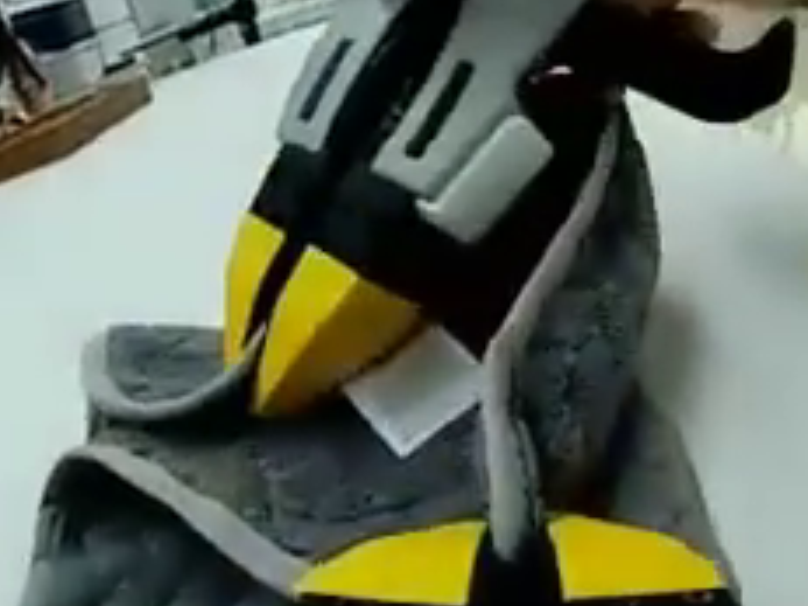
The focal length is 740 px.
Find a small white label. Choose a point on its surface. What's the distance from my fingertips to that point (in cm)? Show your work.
Where the fingertips would meet: at (488, 479), depth ≈ 12.4 cm
Small white label: at (410, 397), depth ≈ 17.4 cm
Ahead = object depth − fingertip depth = 17.4 − 12.4 = 5.0 cm
Right of the fingertips ≈ -2.0 cm
Down from the fingertips ≈ -0.1 cm
Total distance = √(ahead² + right² + down²) = √(5.0² + (-2.0)² + (-0.1)²) = 5.4 cm
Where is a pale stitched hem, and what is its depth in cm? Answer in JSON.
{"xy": [194, 516], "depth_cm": 13.4}
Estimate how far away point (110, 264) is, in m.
0.405
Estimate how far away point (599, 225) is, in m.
0.179
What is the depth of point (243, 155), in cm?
56.4
